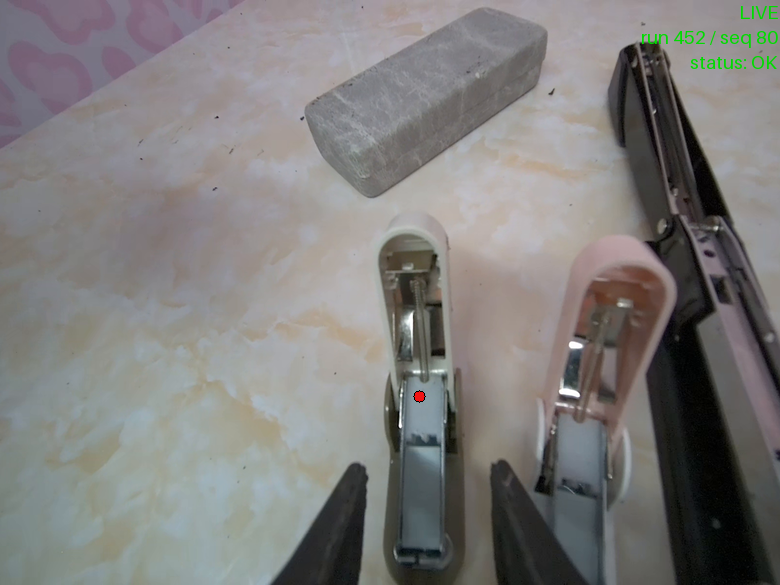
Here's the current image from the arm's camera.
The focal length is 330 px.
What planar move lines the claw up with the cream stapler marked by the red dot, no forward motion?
0.1 cm to the left, 0.4 cm up.
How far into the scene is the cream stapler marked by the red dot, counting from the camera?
11.7 cm.
